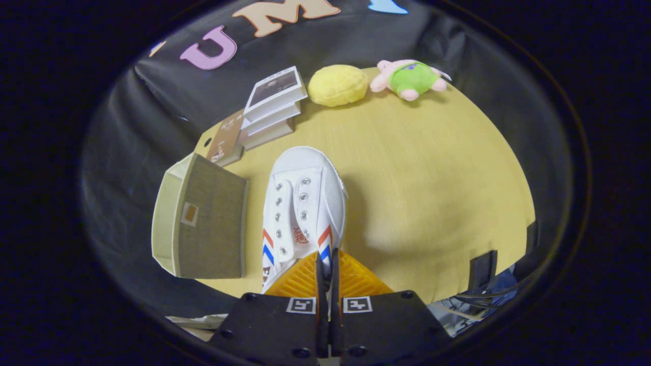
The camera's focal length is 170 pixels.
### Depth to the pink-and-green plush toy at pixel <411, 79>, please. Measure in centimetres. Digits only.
26.9

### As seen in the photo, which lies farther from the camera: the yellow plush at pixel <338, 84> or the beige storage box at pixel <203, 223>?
yellow plush

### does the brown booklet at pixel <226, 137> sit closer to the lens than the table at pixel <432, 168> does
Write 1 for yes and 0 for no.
0

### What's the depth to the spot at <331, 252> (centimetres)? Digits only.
12.8

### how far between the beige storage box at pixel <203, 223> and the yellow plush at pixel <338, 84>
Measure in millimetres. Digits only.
448

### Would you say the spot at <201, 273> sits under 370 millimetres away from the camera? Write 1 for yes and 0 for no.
1

